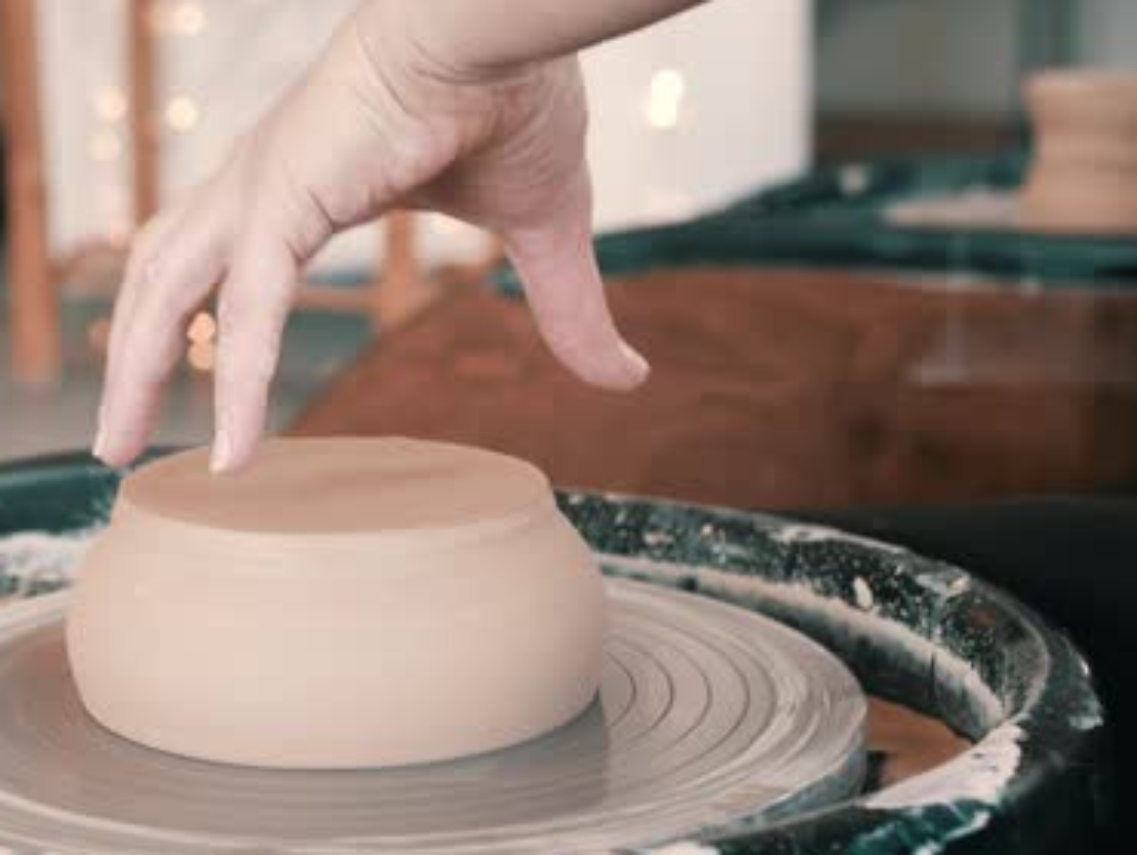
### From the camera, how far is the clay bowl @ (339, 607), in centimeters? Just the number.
97.5

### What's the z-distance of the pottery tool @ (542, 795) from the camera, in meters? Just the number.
0.956

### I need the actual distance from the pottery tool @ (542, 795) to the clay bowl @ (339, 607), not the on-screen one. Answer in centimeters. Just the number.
8.1

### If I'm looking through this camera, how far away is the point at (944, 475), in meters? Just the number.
1.653

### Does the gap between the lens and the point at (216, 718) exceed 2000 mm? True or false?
False

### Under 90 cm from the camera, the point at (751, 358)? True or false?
False

